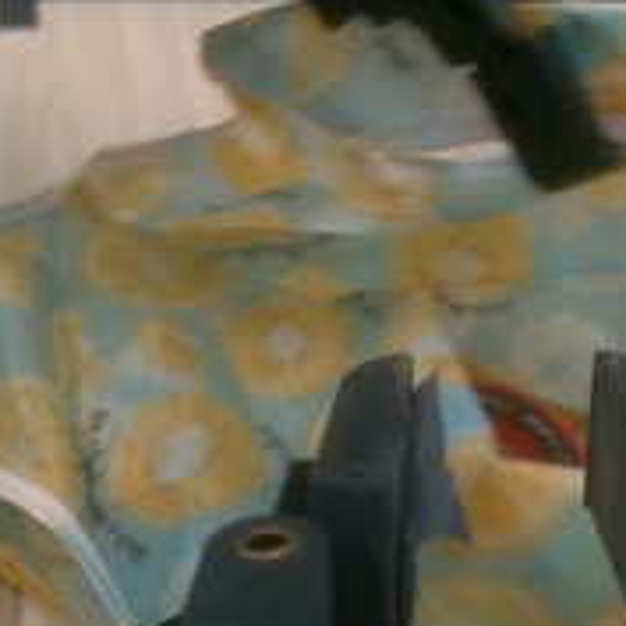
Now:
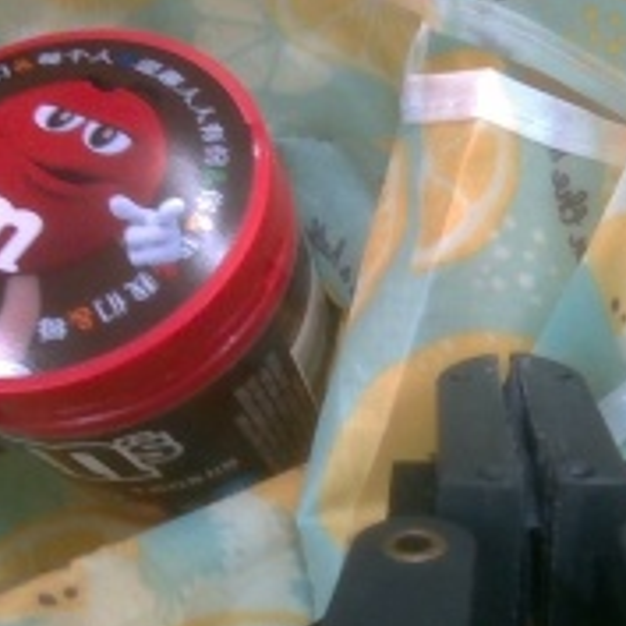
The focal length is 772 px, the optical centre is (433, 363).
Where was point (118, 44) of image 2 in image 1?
[521, 400]
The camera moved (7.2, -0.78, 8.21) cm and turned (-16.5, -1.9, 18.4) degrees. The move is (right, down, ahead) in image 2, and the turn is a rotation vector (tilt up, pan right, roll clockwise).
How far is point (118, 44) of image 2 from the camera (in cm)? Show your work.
Same point in image 1: (521, 400)
Lens distortion: small
Corrected for the turn = (521, 400) rotated by (16.5, 1.9, -18.4) degrees = (521, 142)
Shift in x = 521 − 118 = 403 px
Pixels from centre = 521 − 433 = 88 px
Depth = (focal length × move right − pixels from centre × move ahead) / shift = (772 × 7.2 − 88 × 8.21) / 403 = (5558.4 − 722.48) / 403 = 4835.92 / 403 = 12.0 cm
